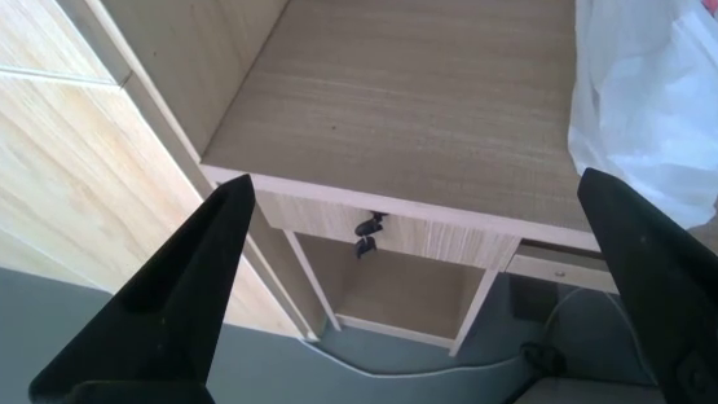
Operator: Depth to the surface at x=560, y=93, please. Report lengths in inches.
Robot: 17.2 in.
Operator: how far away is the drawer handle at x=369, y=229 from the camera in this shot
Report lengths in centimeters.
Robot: 43.3 cm.
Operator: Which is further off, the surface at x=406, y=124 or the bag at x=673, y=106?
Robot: The surface at x=406, y=124.
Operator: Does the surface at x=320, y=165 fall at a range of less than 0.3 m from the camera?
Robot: Nope.
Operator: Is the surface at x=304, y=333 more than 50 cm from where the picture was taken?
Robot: Yep.
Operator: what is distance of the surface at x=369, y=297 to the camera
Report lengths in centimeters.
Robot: 95.6 cm.
